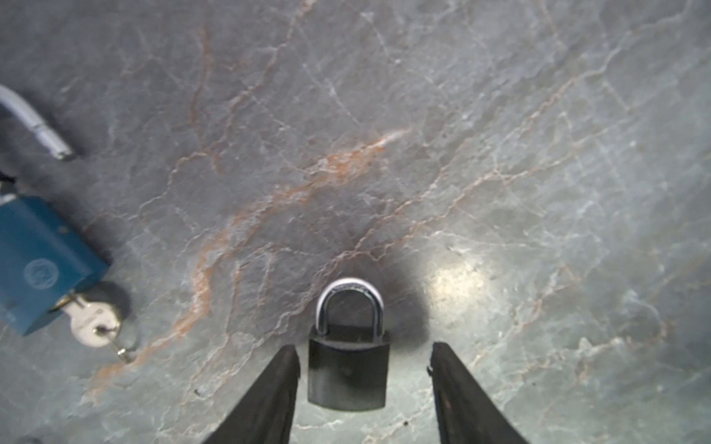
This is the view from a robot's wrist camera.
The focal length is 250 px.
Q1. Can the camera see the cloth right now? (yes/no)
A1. no

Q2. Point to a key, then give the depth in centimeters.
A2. (94, 323), 9.9cm

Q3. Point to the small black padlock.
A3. (348, 369)

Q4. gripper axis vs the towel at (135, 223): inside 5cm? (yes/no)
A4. No towel in view, so I can't say.

